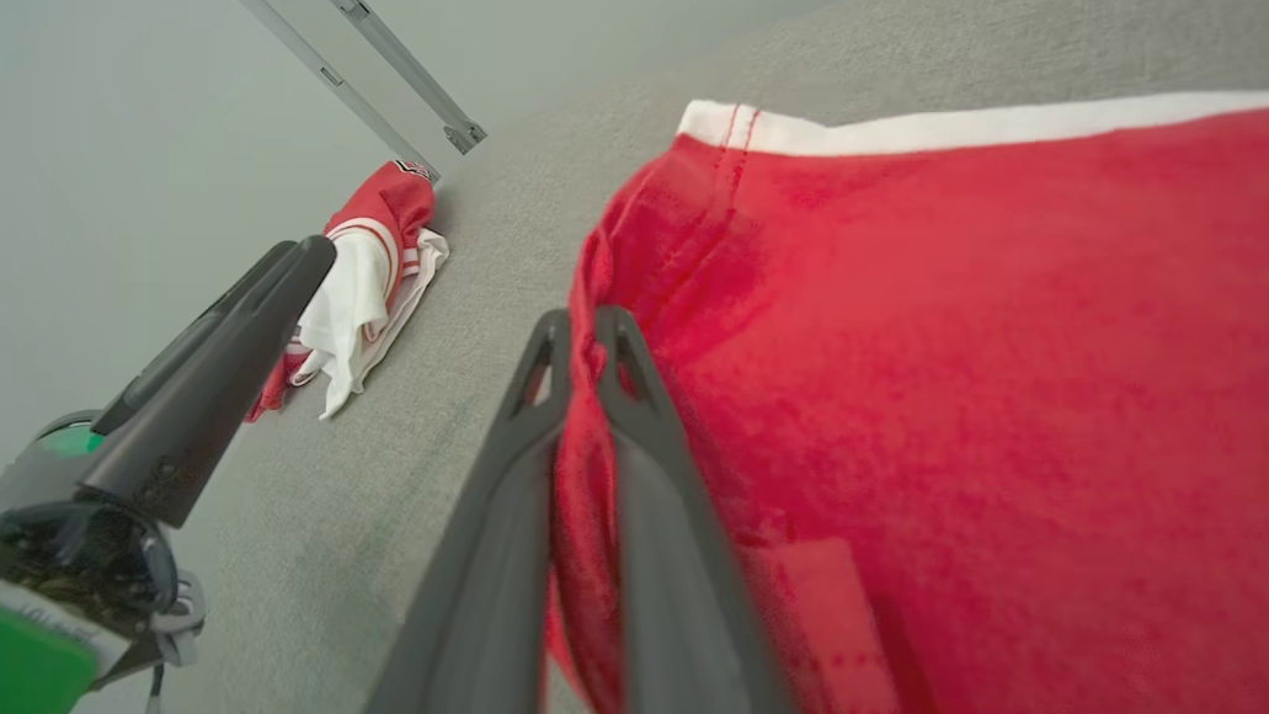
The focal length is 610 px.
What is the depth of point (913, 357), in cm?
13.6
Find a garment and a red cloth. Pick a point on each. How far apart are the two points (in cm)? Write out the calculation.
Garment: pixel (362, 305), depth ≈ 34.4 cm
Red cloth: pixel (390, 207), depth ≈ 41.6 cm
Offset across the image ≈ 6.4 cm
Depth offset = 41.6 − 34.4 = 7.2 cm
Distance = √(offset across the image² + depth offset²) = √(6.4² + 7.2²) = 9.6 cm
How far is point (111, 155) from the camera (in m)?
0.774
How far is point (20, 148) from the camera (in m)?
0.713
